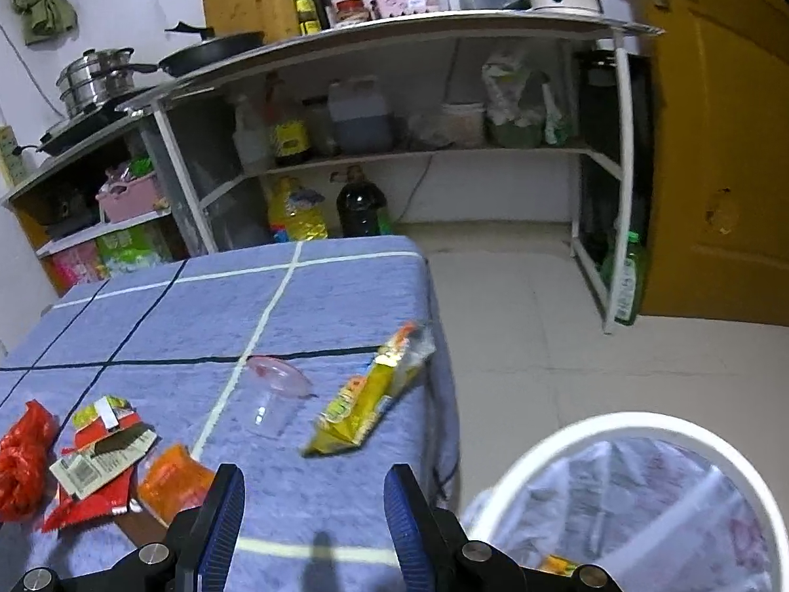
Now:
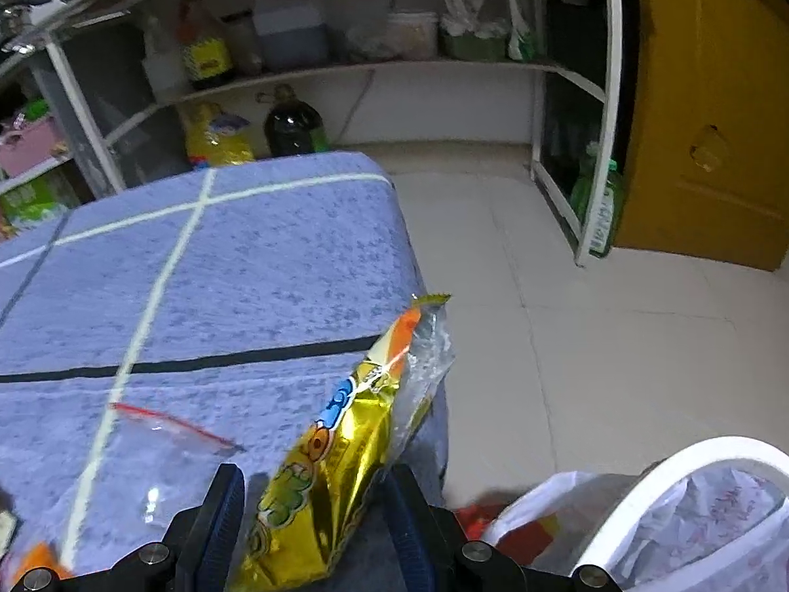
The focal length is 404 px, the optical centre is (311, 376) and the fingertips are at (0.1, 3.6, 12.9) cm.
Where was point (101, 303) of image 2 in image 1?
[221, 321]
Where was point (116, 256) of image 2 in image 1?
[231, 294]
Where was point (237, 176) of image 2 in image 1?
[317, 248]
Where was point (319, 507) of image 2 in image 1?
[354, 409]
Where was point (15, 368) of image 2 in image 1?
[152, 356]
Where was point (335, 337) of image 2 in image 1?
[373, 344]
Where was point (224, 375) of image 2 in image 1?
[307, 362]
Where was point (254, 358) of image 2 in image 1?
[326, 353]
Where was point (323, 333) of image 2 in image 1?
[367, 342]
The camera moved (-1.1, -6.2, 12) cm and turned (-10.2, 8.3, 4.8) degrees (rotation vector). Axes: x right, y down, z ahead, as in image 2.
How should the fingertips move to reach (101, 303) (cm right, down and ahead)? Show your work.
In image 1: (221, 321)
Lens distortion: too large to triangulate
Depth by eye ≈ 23.0 cm
Right of the camera ≈ -13.4 cm
Down from the camera ≈ -4.6 cm
Offset = (right, down, depth) − fingertips = (-13.4, -4.6, 23.0) − (0.1, 3.6, 12.9) = (-13.5, -8.2, 10.1) cm
If I closed now, would that point be between the fingertips? no
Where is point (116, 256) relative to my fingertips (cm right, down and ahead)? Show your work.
In image 1: (231, 294)
Lens distortion: too large to triangulate
Depth by eye ≈ 26.1 cm
Right of the camera ≈ -14.2 cm
Down from the camera ≈ -8.7 cm
Offset = (right, down, depth) − fingertips = (-14.2, -8.7, 26.1) − (0.1, 3.6, 12.9) = (-14.3, -12.3, 13.2) cm
If I closed now, would that point be between the fingertips? no
